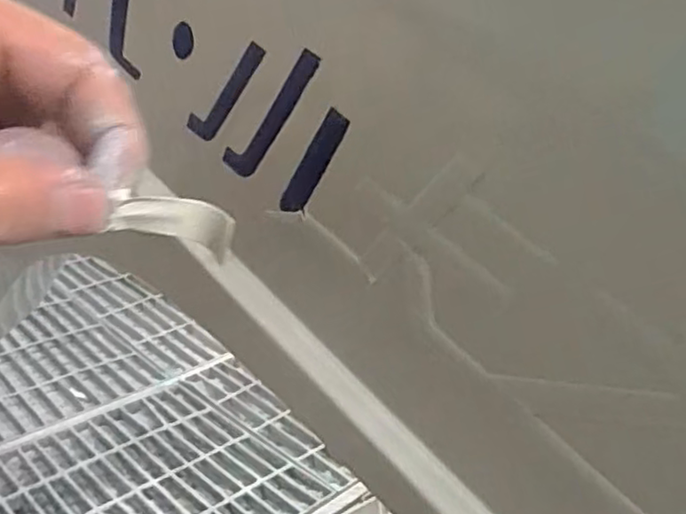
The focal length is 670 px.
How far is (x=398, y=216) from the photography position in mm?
217

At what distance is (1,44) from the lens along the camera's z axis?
15.4cm

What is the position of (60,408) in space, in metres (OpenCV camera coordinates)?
(-0.654, 0.353, 1.517)

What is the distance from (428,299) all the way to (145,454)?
1.285 meters

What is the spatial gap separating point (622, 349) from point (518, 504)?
0.210 feet

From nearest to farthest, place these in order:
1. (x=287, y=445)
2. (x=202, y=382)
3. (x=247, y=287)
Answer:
(x=247, y=287) → (x=287, y=445) → (x=202, y=382)

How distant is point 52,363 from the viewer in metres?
1.681

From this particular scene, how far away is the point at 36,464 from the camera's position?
130.4 centimetres

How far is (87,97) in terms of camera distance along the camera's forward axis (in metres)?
0.164

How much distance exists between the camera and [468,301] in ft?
0.692

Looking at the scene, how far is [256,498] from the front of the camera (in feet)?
4.105

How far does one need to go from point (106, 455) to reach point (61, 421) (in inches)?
6.38

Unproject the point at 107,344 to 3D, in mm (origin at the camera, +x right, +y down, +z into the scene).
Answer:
(-636, 237, 1778)

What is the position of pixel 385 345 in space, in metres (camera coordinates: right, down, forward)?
(0.015, 0.031, 0.235)

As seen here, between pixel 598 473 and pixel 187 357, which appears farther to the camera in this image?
pixel 187 357

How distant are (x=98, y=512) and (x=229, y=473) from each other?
10.04 inches

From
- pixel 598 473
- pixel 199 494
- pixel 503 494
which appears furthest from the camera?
pixel 199 494

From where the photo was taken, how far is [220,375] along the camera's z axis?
1630 millimetres

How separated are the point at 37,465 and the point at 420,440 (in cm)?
129.5

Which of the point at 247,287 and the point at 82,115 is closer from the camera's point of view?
the point at 82,115

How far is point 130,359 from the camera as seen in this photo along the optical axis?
66.66 inches

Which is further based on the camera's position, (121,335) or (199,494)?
(121,335)

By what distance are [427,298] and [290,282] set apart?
0.193 feet
